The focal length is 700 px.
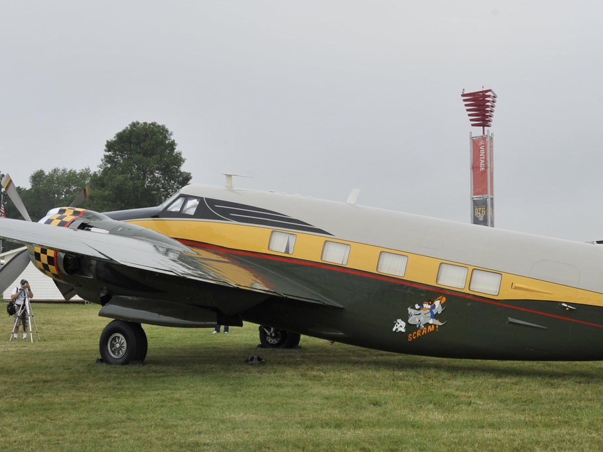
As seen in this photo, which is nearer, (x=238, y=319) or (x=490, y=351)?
(x=490, y=351)

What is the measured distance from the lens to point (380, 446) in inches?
285

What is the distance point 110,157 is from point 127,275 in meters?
59.4

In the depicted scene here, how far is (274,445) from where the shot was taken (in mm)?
7360

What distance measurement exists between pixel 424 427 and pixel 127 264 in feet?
19.6

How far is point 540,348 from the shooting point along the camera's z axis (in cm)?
1133

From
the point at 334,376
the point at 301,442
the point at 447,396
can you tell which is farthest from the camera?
the point at 334,376

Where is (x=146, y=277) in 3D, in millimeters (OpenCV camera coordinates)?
(-2793, 928, 12952)

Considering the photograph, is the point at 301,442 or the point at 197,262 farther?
the point at 197,262

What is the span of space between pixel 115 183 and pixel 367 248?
2255 inches

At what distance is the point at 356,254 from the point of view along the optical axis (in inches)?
501

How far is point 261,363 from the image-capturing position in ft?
46.9

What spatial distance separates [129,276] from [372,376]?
15.8 feet

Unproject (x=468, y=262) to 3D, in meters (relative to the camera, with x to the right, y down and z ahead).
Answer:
(2.87, 0.62, 11.89)

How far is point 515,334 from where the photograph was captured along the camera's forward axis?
1142 centimetres

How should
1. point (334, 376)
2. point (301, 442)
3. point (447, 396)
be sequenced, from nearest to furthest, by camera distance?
point (301, 442) → point (447, 396) → point (334, 376)

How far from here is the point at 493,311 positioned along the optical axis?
1157cm

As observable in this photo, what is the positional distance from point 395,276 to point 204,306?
369 cm

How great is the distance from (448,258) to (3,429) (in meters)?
7.27

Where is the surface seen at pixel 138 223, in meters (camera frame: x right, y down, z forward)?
(-3.36, -0.05, 14.70)

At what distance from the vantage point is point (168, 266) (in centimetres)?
1250

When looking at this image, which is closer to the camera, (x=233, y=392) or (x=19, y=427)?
(x=19, y=427)

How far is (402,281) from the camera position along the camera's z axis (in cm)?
1230
